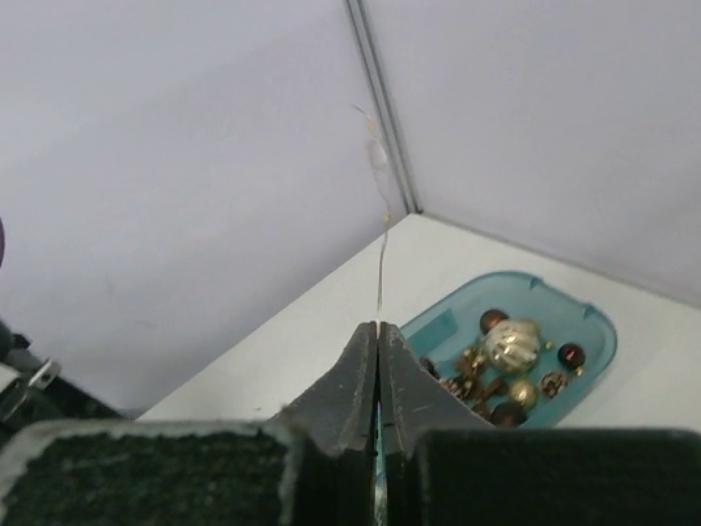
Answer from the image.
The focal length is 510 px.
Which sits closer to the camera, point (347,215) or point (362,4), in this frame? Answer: point (362,4)
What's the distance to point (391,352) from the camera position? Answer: 11.7 centimeters
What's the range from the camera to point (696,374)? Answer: 62.5 centimeters
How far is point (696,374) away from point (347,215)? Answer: 69.8 centimeters
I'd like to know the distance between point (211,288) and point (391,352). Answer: 89.3 centimeters
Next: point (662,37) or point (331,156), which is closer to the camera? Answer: point (662,37)
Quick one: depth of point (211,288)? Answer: 96.9 centimeters
